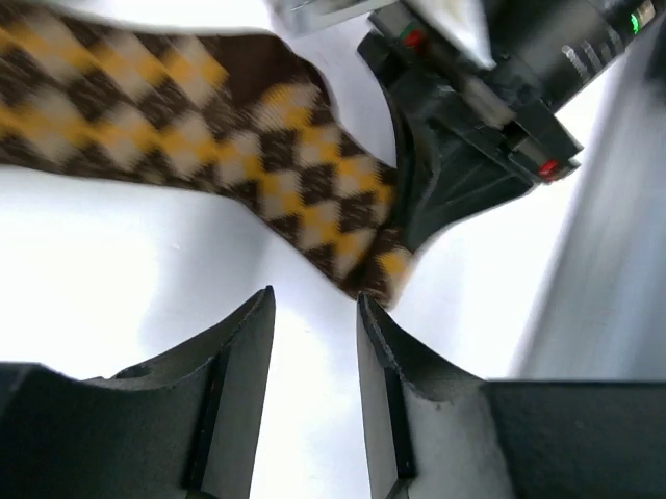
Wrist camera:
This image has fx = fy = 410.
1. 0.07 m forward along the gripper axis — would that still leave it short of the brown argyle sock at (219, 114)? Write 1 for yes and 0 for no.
1
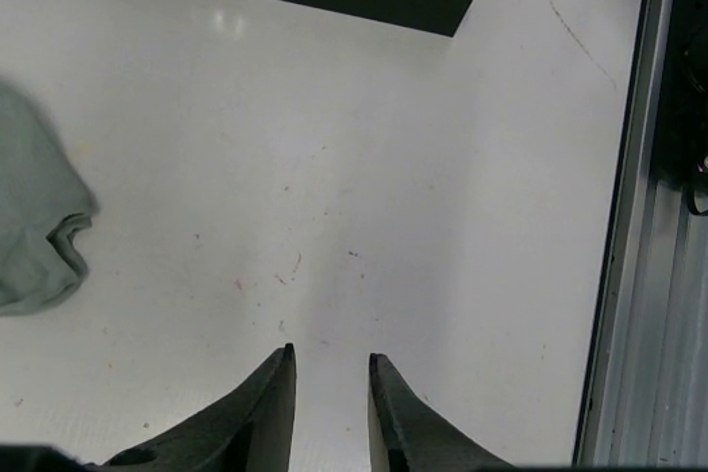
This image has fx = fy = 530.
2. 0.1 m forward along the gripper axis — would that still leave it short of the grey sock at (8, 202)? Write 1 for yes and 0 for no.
1
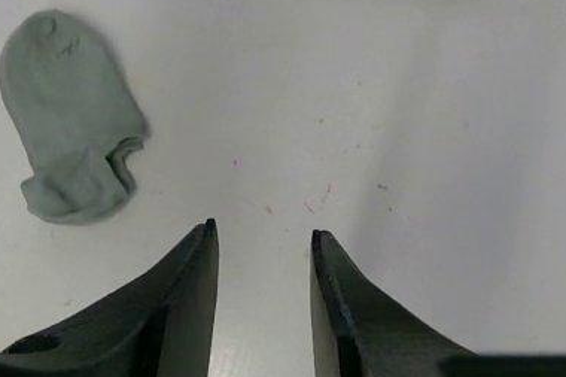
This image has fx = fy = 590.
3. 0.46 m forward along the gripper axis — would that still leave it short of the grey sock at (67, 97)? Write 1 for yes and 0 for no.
0
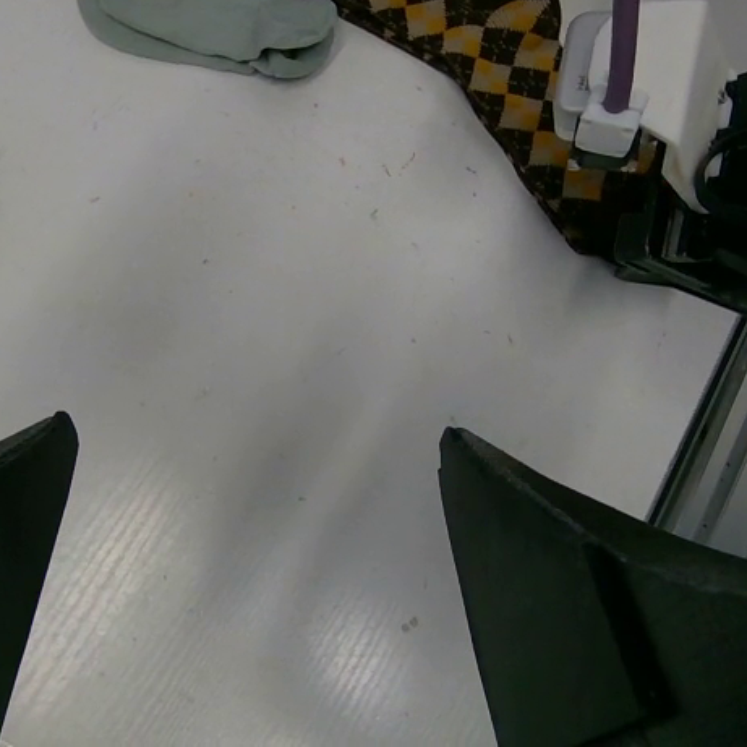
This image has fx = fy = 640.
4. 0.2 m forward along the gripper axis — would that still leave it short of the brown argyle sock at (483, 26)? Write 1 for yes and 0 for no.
1
